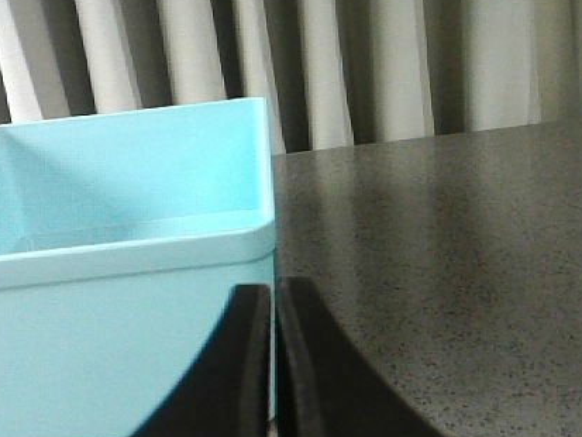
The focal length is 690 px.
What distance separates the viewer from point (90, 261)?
292 millimetres

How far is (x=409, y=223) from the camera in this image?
0.554 m

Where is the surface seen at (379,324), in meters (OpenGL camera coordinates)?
(0.052, -0.062, -0.413)

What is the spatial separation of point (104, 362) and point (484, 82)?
1.970ft

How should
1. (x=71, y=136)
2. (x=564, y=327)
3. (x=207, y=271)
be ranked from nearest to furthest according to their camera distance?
1. (x=207, y=271)
2. (x=564, y=327)
3. (x=71, y=136)

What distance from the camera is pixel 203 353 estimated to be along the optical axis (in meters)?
0.093

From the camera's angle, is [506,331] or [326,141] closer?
[506,331]

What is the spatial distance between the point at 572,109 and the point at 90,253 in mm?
696

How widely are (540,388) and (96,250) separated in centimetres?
21.7

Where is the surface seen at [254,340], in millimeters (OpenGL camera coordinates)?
(-5, -16, -96)

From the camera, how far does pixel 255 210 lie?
0.609m

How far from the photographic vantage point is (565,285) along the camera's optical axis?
43.3 centimetres

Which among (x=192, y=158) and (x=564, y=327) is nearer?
(x=564, y=327)

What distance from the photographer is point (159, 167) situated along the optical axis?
1.963ft

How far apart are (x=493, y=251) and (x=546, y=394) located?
0.163m

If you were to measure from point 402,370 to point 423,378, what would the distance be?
0.044 ft

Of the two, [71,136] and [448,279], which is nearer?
[448,279]

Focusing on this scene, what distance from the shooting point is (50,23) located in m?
0.747

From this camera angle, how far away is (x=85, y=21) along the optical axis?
72.9 cm

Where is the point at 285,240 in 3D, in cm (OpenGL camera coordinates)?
(-0.4, -1.7, -54.8)

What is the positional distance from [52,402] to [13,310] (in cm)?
4.8

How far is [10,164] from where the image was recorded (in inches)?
23.30

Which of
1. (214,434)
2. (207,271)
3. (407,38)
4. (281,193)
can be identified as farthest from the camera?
(407,38)
